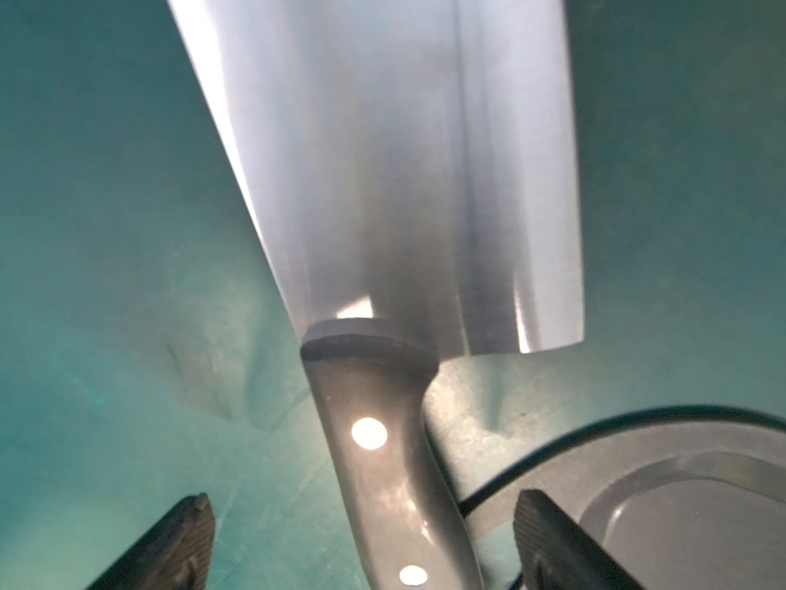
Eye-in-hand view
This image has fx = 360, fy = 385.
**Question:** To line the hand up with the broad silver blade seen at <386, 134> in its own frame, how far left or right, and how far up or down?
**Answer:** Right 0.2 inches; up 3.1 inches.

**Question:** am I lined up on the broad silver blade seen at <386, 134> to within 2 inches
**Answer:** Nope.

